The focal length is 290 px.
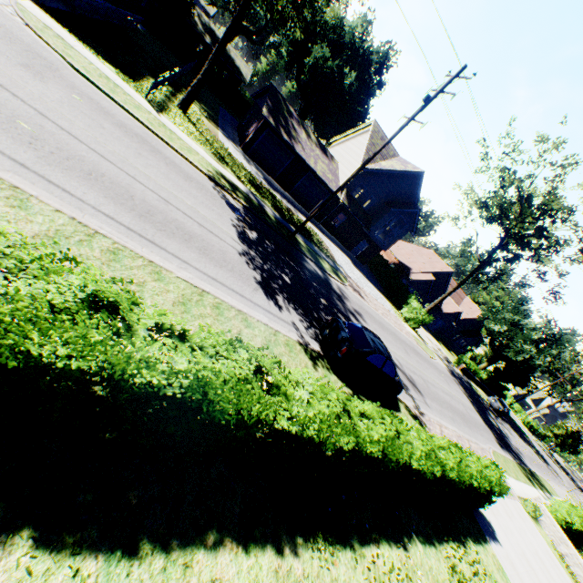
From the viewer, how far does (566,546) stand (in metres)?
17.0

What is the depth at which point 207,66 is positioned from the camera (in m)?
18.2

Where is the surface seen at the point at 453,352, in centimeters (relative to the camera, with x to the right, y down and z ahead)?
(2746, 1044, 4950)

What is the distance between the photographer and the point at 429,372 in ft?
77.4

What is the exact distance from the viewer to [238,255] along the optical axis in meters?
11.1

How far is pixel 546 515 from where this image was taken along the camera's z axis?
712 inches

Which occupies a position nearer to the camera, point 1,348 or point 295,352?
point 1,348

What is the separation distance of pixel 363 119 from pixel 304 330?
5709 centimetres

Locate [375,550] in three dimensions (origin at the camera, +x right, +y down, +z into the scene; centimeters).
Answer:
(184, 567, 638)

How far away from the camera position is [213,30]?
4669 cm

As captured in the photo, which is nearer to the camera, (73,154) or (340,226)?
(73,154)

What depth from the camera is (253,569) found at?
4.30m

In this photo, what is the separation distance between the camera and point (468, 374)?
40031mm

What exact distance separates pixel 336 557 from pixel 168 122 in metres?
18.4

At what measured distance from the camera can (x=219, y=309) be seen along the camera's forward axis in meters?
7.77

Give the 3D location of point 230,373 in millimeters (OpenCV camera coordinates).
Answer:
(-859, 1140, 4074)

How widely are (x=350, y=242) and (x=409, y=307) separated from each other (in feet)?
33.0

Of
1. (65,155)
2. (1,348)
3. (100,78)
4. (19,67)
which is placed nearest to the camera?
(1,348)

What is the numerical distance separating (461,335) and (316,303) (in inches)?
1841

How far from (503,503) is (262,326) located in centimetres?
1694

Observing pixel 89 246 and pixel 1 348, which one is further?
pixel 89 246

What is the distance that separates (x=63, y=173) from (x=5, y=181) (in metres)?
1.65

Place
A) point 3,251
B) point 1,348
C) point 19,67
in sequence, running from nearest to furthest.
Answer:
point 1,348 → point 3,251 → point 19,67
